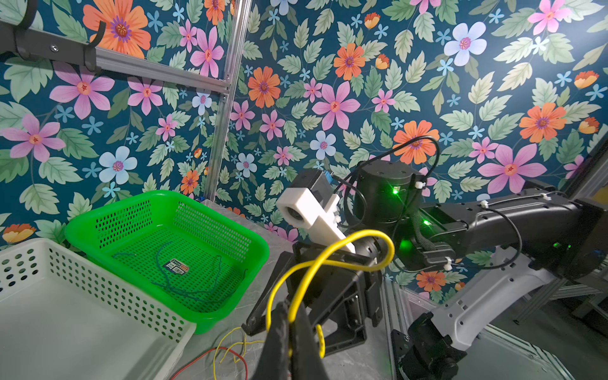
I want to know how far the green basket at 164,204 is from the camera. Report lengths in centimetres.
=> 61.9 centimetres
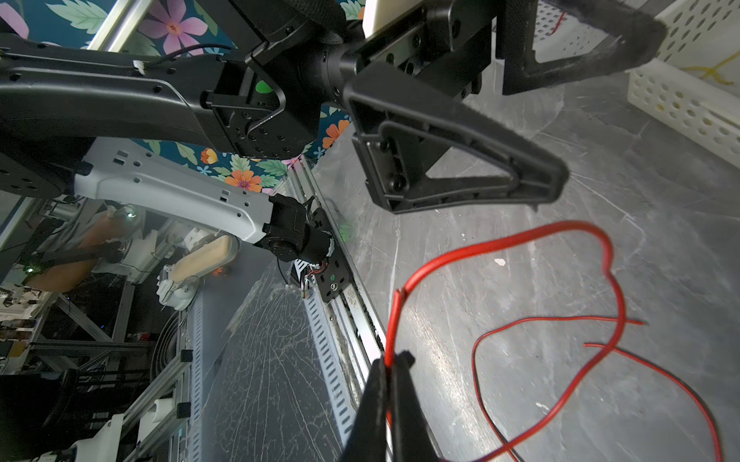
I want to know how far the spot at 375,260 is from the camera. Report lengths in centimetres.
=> 45.3 centimetres
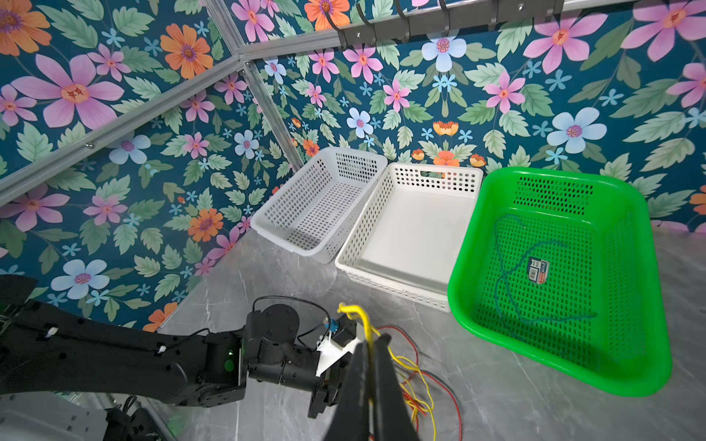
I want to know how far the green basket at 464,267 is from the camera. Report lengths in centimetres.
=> 43.5 centimetres
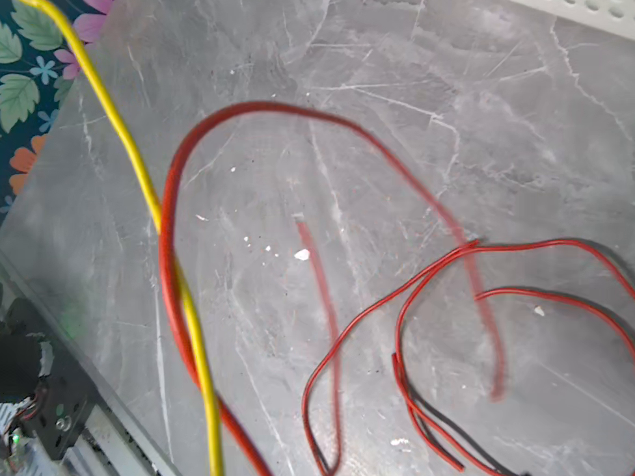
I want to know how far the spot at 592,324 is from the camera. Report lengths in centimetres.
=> 22.8 centimetres
